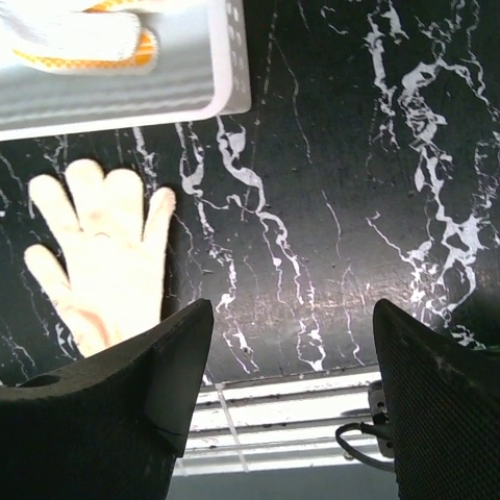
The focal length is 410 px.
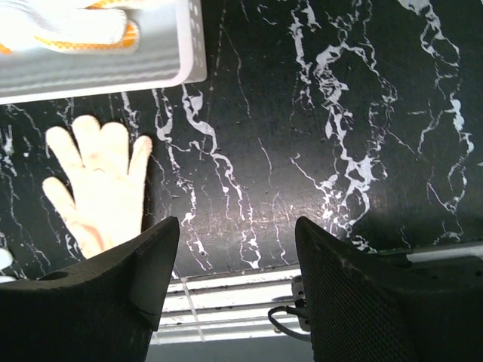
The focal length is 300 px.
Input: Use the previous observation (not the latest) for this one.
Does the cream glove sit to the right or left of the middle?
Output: Left
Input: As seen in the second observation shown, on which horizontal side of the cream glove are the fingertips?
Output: Right
